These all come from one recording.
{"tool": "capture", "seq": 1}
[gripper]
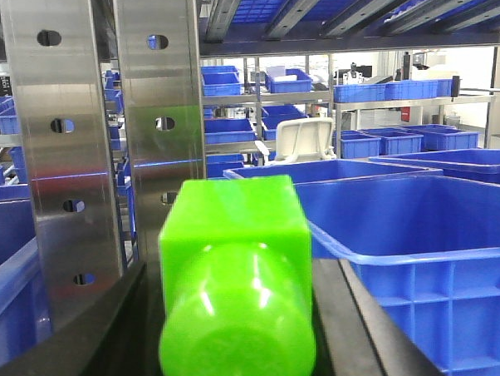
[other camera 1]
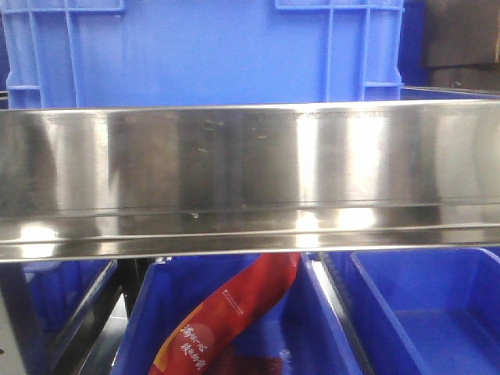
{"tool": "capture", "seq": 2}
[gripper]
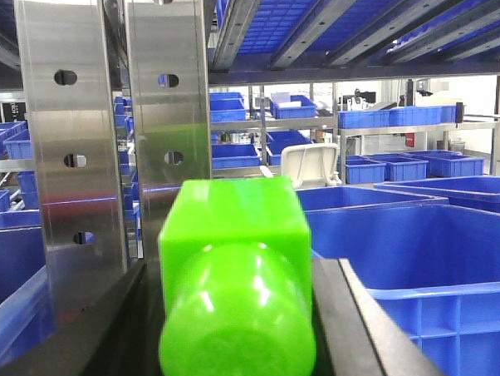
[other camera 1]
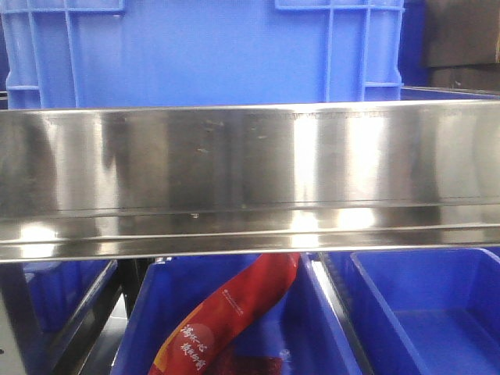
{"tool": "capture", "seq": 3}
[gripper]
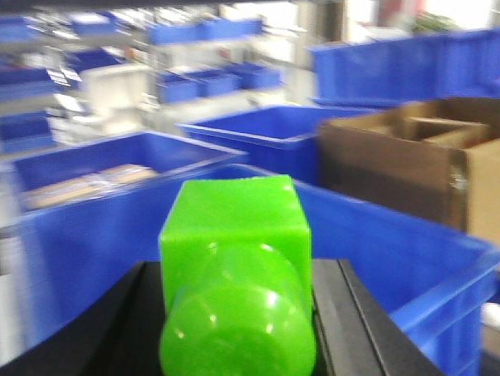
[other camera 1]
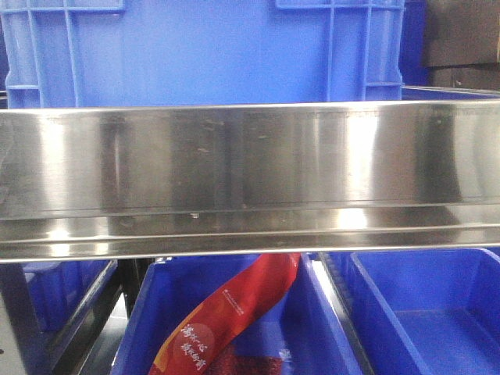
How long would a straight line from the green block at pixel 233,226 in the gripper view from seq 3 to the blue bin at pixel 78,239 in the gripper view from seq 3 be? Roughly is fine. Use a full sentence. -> Going straight from the green block at pixel 233,226 in the gripper view from seq 3 to the blue bin at pixel 78,239 in the gripper view from seq 3 covers 500 mm.
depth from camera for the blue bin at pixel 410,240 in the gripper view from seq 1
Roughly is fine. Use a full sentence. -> The blue bin at pixel 410,240 in the gripper view from seq 1 has a depth from the camera of 703 mm.
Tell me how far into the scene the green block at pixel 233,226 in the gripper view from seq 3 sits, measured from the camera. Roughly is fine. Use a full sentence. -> Looking through the camera, the green block at pixel 233,226 in the gripper view from seq 3 is about 85 mm away.
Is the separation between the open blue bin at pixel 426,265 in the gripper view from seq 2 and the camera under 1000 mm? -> Yep.
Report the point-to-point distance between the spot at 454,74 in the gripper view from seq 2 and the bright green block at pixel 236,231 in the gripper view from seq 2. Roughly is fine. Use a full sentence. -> Taking depth into account, the spot at 454,74 in the gripper view from seq 2 and the bright green block at pixel 236,231 in the gripper view from seq 2 are 1187 mm apart.
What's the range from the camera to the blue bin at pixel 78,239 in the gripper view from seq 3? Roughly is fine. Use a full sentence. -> The photo places the blue bin at pixel 78,239 in the gripper view from seq 3 at a depth of 531 mm.
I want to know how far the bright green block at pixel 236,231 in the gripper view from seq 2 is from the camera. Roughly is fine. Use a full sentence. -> The camera depth at the bright green block at pixel 236,231 in the gripper view from seq 2 is 86 mm.
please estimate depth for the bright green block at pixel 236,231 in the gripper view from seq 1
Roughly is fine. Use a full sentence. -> Along the camera's viewing axis, the bright green block at pixel 236,231 in the gripper view from seq 1 is 86 mm out.
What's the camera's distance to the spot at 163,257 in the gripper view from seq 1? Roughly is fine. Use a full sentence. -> Relative to the camera, the spot at 163,257 in the gripper view from seq 1 sits at a depth of 85 mm.
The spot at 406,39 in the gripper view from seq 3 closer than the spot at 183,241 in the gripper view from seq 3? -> Nope.
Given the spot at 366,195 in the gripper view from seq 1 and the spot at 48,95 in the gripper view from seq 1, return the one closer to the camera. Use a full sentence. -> Measured from the camera, the closer of the spot at 366,195 in the gripper view from seq 1 and the spot at 48,95 in the gripper view from seq 1 is the spot at 48,95 in the gripper view from seq 1.
